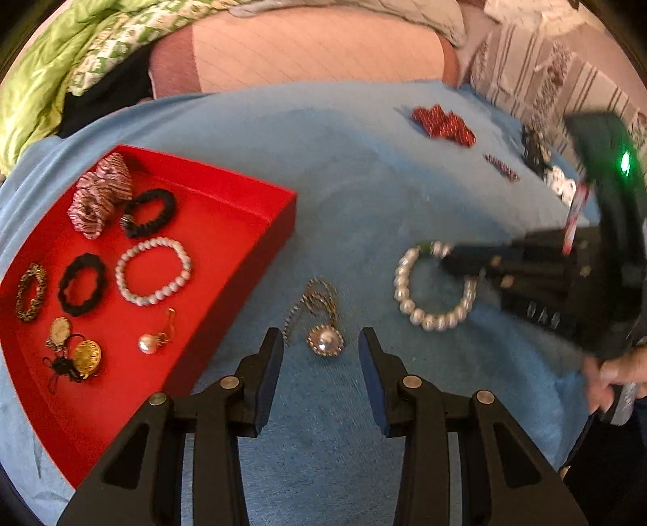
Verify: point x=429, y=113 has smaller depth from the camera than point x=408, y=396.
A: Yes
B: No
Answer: B: No
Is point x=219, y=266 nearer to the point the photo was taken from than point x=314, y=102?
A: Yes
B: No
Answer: A: Yes
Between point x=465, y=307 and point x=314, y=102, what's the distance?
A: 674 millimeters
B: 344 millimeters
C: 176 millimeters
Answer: B: 344 millimeters
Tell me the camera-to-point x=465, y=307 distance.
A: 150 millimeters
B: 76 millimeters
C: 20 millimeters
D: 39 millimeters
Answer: A: 150 millimeters
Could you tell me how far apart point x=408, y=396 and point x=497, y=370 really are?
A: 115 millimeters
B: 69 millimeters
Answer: A: 115 millimeters
